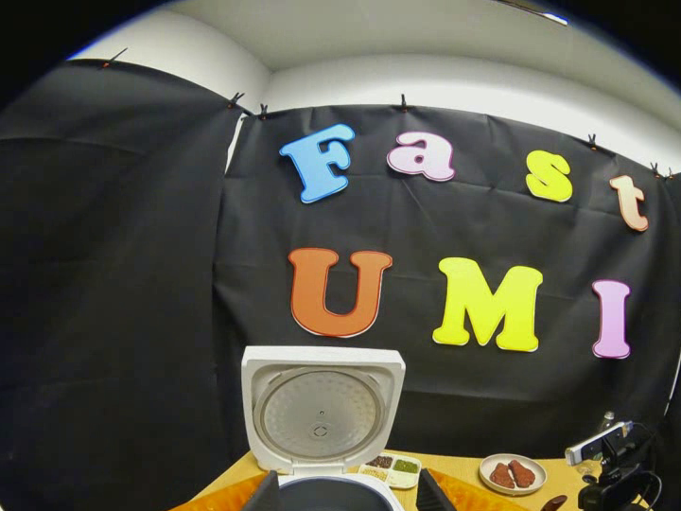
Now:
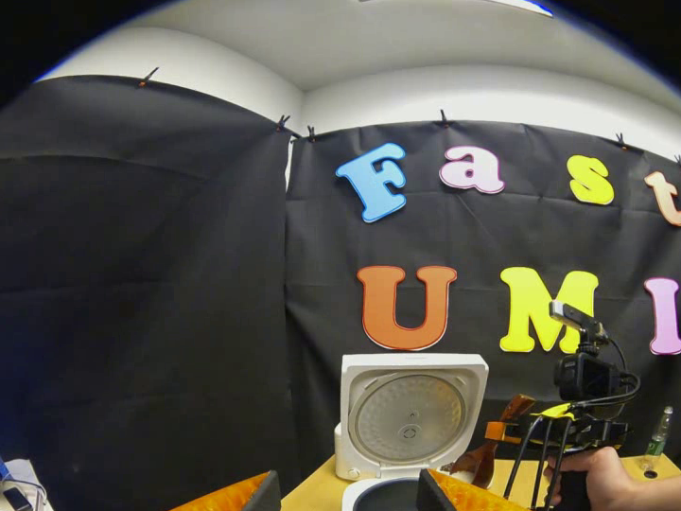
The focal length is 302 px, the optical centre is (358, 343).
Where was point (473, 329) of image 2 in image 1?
[405, 319]
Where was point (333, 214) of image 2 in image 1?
[271, 193]
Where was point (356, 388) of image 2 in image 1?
[259, 382]
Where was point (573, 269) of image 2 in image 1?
[517, 264]
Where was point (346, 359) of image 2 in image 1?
[249, 351]
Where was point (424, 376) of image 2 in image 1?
[333, 372]
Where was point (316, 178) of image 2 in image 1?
[259, 156]
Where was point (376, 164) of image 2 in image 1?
[323, 144]
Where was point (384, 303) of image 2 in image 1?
[314, 287]
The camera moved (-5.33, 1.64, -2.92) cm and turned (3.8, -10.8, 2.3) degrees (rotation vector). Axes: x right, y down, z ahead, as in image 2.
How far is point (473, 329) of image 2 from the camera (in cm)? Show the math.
Same point in image 1: (405, 319)
Lens distortion: small
Corrected for the turn = (405, 319) rotated by (-3.8, 10.8, -2.3) degrees = (465, 335)
Disparity in x = 465 - 473 = -8 px, too small to triangulate
Depth ≈ 86.5 cm
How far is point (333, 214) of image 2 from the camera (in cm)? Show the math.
Same point in image 1: (271, 193)
Lens distortion: too large to triangulate
Depth ≈ 94.7 cm
